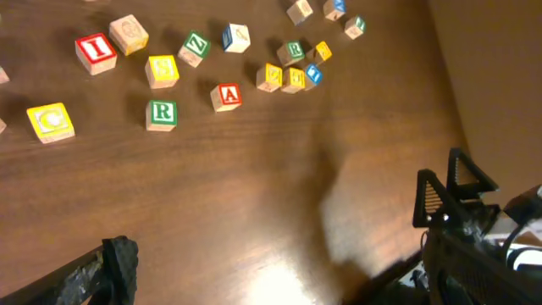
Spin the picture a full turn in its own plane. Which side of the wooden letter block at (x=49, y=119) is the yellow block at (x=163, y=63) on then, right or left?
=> right
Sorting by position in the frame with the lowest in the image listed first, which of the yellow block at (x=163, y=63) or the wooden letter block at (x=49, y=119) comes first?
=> the wooden letter block
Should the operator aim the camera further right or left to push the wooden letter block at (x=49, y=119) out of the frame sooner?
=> right
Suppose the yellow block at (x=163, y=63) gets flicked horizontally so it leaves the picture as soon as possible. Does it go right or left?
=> left
